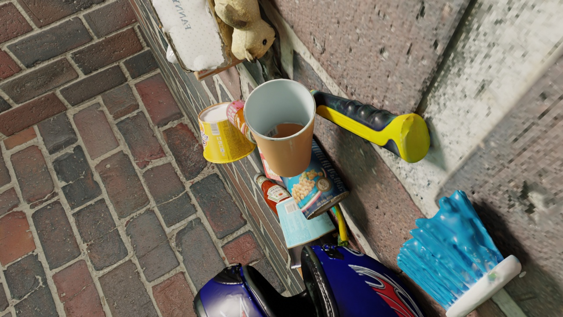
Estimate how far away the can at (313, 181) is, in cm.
59.2
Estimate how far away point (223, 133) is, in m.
0.95
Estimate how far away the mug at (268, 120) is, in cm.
48.5
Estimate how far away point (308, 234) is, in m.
0.69
